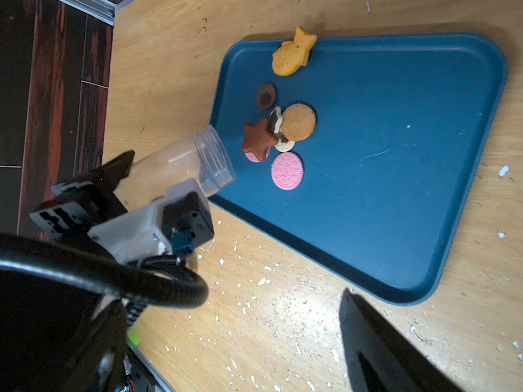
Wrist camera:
how far is the blue tray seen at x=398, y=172 in front of gripper along the direction its pointing
Use millimeters.
151 millimeters in the pointing direction.
Where does the blue tray sit, left or right, with respect to the gripper?
Right, that's it.
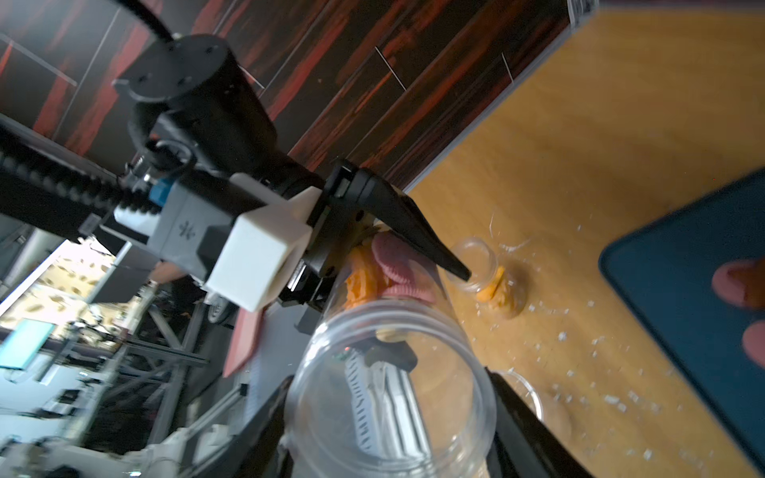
how far is the tray seen at x=671, y=282 in front of gripper along the direction its pointing
Use millimeters.
186 millimeters in the pointing direction.
Where does the tray seen at x=671, y=282 sit, left or right, with respect to the gripper?
Right, that's it.
